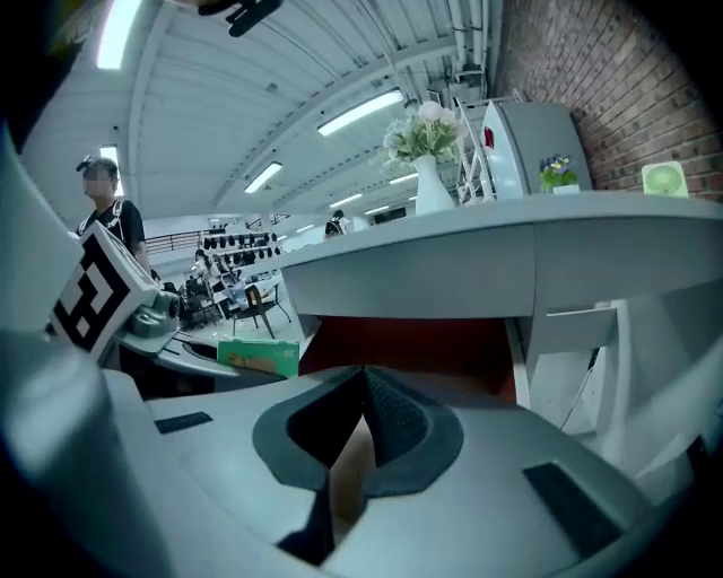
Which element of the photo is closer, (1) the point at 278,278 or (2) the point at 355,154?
(1) the point at 278,278

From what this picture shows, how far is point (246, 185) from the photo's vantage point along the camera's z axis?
9.988ft

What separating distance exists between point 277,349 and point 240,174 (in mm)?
3973

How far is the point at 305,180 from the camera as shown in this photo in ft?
12.918

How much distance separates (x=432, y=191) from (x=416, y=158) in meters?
0.104

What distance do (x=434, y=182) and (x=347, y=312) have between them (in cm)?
38.9

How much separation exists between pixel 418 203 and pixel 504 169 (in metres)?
1.039

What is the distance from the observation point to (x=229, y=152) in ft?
6.661

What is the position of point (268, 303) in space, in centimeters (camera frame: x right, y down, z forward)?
(-116.0, 24.5, 197.0)

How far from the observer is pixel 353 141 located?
276.9cm

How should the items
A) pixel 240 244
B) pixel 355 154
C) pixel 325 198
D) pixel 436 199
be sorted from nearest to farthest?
pixel 436 199
pixel 355 154
pixel 240 244
pixel 325 198

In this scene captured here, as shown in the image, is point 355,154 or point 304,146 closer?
point 304,146

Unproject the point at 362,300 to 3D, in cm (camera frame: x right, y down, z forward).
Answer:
(0.1, 2.1, 20.3)

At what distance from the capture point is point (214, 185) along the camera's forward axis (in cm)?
273.2

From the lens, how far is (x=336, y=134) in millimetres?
2467

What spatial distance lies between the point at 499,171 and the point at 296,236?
19.033 ft

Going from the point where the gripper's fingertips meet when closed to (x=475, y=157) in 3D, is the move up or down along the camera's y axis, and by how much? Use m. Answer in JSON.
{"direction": "up", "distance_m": 1.258}

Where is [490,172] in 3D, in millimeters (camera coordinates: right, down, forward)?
(1064, -916, 1046)

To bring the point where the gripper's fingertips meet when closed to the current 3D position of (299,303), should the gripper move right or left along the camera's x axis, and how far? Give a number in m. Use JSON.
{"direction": "left", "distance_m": 0.090}

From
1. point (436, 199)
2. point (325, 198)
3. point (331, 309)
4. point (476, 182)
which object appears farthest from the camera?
point (325, 198)

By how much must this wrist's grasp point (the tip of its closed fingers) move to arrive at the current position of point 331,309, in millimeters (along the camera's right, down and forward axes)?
(-34, -17, 125)

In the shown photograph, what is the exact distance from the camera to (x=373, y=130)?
8.170 ft

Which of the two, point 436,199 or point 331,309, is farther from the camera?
point 436,199

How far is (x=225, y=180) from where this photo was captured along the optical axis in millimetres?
2737

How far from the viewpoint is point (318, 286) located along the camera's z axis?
0.227 m

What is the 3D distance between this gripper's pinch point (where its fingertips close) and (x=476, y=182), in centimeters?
262.3

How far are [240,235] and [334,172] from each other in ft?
9.417
